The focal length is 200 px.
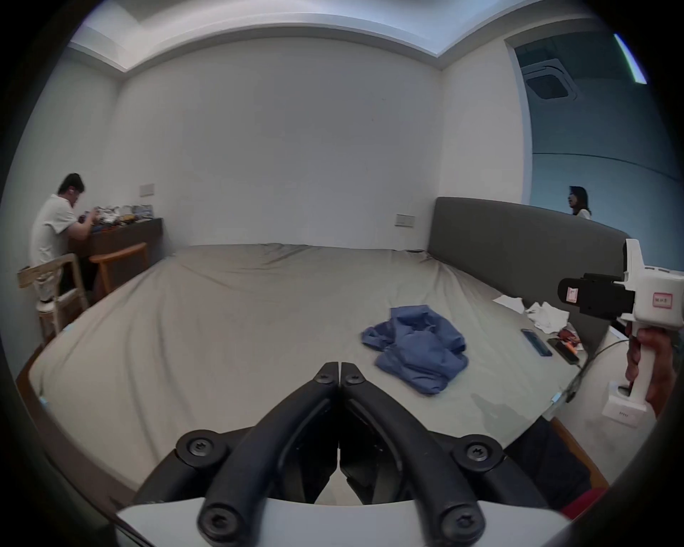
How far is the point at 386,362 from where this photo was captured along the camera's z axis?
1.363 ft

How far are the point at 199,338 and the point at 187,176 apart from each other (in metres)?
1.382

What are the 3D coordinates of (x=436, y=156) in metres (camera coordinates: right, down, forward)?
(0.802, -1.004, 1.423)

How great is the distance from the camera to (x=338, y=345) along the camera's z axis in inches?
19.23

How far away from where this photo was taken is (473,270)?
113.3 centimetres

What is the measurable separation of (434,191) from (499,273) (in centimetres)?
93.6

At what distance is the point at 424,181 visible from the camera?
148.6 cm

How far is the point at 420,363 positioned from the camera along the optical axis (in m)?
0.375

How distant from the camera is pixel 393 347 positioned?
16.92 inches

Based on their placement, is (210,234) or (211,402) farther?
(210,234)

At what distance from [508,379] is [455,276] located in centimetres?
83.0

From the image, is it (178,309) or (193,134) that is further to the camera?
(193,134)

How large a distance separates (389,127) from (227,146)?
1.227 m

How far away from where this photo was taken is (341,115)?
119.7cm

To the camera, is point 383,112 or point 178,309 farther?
point 383,112

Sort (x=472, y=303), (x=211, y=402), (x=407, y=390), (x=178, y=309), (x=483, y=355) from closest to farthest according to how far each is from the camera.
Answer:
(x=211, y=402), (x=407, y=390), (x=483, y=355), (x=178, y=309), (x=472, y=303)

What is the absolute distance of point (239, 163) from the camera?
118.5cm

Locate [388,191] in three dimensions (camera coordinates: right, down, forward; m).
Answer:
(0.361, -0.649, 1.466)

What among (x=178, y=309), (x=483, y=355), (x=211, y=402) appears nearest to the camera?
(x=211, y=402)

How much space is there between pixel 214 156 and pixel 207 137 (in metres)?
0.176

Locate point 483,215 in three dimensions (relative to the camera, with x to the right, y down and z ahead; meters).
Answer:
(0.871, -0.367, 1.027)

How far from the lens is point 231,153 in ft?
3.753

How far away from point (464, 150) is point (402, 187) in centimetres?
59.5
